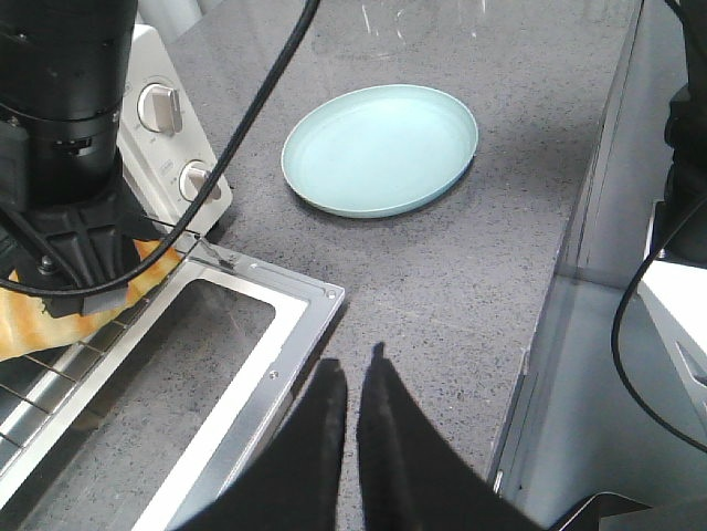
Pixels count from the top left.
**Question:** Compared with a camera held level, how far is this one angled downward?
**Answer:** ~49 degrees

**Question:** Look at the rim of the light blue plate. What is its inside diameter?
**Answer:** ~19 cm

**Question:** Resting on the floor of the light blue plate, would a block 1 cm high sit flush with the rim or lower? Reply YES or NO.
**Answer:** YES

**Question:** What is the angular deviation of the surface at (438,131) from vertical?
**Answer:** ~76 degrees

